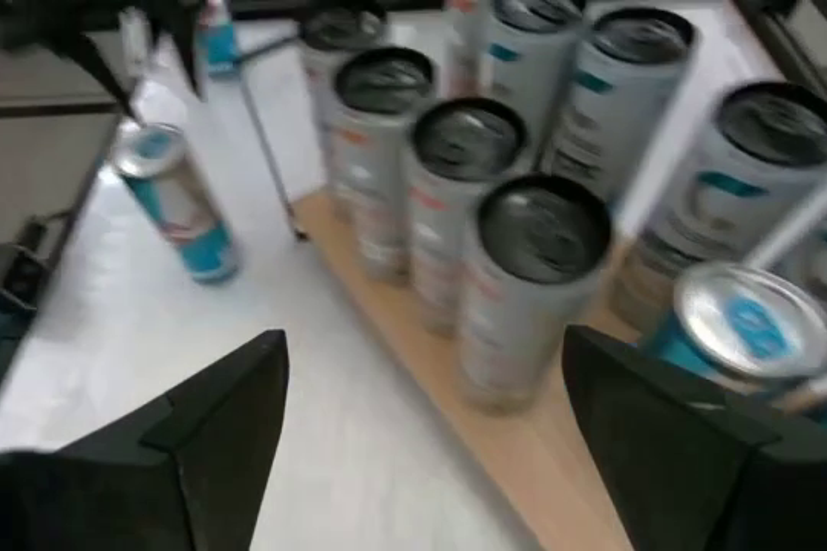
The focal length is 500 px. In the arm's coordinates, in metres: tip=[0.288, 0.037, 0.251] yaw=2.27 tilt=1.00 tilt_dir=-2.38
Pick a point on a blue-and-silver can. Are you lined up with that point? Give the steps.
Blue-and-silver can: pixel (745, 334)
Where the gripper would land if lowered straight down: (432, 540)
Gap right in the image ≈ 0.122 m
Gap up in the image ≈ 0.042 m
Image right, in the arm's axes = (cos(yaw), sin(yaw)) = (cos(2.27), sin(2.27)) = (-0.644, 0.765)
Image up, in the arm's axes = (-sin(yaw), cos(yaw)) = (-0.765, -0.644)
Move = gap right · image right + gap up · image up = 0.122 · (-0.644, 0.765) + 0.042 · (-0.765, -0.644) = (-0.111, 0.066) m
New position = tip + move = (0.288, 0.037) + (-0.111, 0.066) = (0.177, 0.103) m
Distance to move = √((-0.111)² + 0.066²) = 0.129 m
Lined up (within 0.02 m)? 0.129 ≥ 0.02, so no
